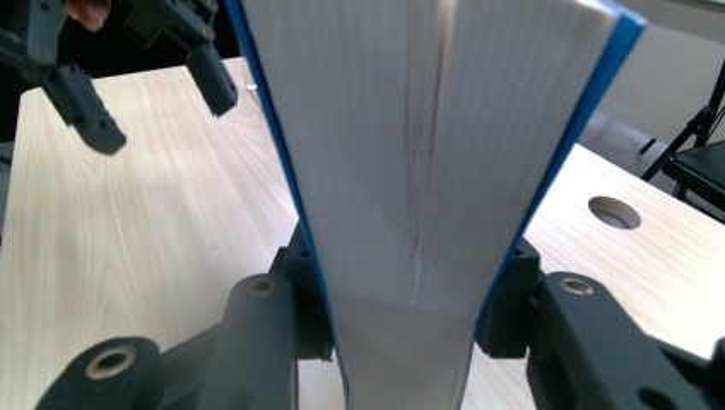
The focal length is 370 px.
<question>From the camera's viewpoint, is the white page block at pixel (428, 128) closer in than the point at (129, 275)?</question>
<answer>yes</answer>
